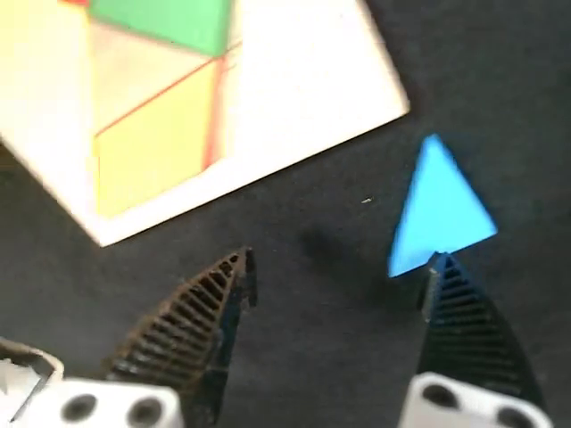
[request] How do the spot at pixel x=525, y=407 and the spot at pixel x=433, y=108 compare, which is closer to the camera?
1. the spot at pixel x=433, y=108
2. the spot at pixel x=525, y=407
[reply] 2
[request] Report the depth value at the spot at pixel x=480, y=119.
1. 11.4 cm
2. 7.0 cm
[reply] 1
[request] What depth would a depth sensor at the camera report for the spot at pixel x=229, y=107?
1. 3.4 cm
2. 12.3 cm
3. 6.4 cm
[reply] 2
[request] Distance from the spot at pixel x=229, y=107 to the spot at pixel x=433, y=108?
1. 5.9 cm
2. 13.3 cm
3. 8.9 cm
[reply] 1
